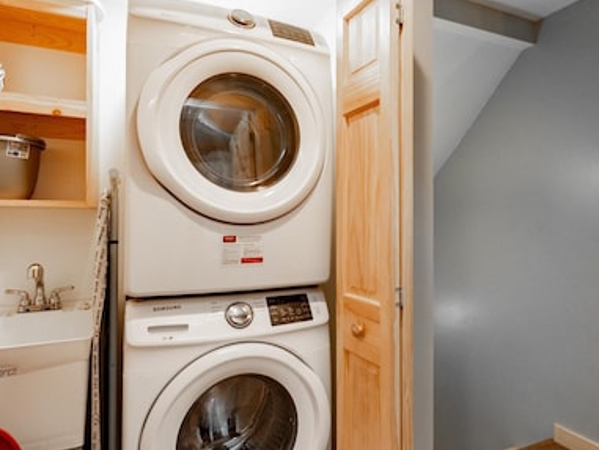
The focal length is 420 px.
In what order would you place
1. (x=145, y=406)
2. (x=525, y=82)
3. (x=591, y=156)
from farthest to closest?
1. (x=525, y=82)
2. (x=591, y=156)
3. (x=145, y=406)

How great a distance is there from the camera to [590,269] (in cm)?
207

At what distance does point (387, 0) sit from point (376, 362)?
3.35ft

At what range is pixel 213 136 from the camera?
1.39 m

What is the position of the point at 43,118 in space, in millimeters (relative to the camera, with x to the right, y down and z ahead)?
(-1055, -442, 1801)

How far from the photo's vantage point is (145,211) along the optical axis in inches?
50.0

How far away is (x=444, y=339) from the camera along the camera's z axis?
3431mm

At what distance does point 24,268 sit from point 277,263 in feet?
3.89

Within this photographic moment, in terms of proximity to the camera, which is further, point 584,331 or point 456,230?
point 456,230

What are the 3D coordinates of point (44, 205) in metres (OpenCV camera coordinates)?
(-0.93, -0.07, 1.61)

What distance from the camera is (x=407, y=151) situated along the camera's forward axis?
112cm

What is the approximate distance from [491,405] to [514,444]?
0.30m

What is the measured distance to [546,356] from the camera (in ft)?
7.81

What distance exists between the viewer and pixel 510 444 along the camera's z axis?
2.71 metres

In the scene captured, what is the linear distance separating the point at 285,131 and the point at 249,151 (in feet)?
0.48

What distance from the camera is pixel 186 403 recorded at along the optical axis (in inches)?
49.4

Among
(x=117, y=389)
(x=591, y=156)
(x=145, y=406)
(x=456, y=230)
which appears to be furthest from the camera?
(x=456, y=230)

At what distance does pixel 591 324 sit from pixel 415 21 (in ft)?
5.86

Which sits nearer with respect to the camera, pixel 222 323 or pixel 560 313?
pixel 222 323

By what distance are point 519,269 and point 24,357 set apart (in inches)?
101

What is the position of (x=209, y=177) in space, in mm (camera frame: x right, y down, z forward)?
(-284, -155, 1364)

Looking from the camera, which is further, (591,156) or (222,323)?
(591,156)

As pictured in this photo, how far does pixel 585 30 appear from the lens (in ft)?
6.71
